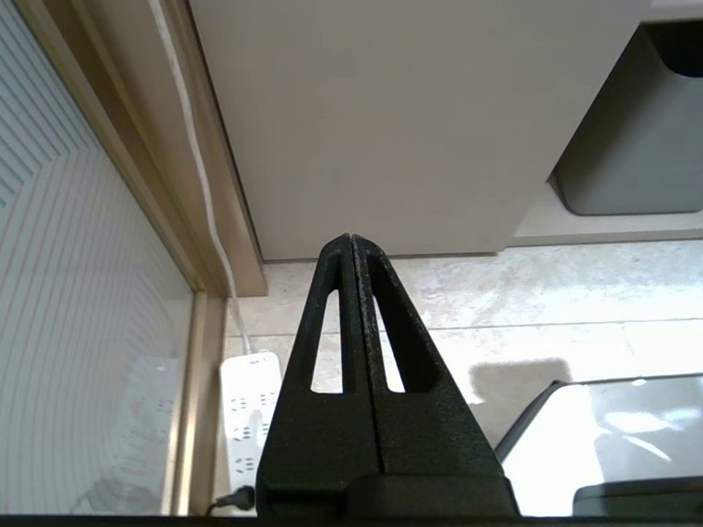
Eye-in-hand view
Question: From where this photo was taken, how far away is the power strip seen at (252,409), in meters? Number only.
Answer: 0.695

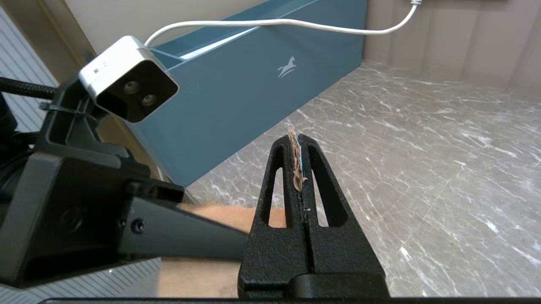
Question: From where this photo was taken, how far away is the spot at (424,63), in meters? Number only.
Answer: 0.555

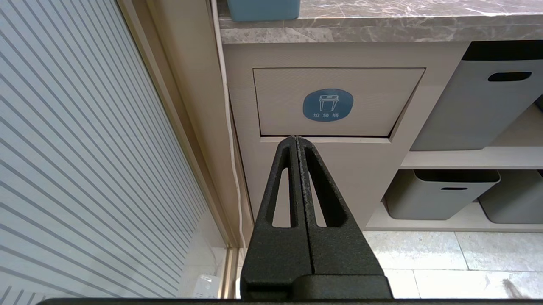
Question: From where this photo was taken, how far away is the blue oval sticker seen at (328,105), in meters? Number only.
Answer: 0.568

